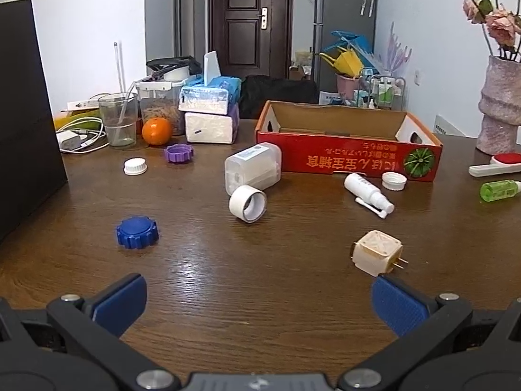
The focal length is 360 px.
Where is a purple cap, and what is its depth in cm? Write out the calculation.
Pixel: (176, 153)
Edge pixels: (164, 153), (193, 153)
Apparent size = 193 - 164 = 29 px
Physical size ≈ 5.6 cm
Depth = focal length · physical size / apparent size = 360 · 5.6 / 29 = 69.5 cm
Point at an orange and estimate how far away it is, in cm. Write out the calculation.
Pixel: (158, 130)
Edge pixels: (141, 131), (171, 131)
Apparent size = 171 - 141 = 30 px
Physical size ≈ 6.4 cm
Depth = focal length · physical size / apparent size = 360 · 6.4 / 30 = 76.8 cm
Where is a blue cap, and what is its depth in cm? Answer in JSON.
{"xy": [137, 233], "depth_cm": 42.2}
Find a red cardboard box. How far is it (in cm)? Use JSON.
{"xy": [318, 138], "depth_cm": 58.9}
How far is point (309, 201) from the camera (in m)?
0.535
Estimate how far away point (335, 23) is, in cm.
302.3
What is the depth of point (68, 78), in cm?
288.9
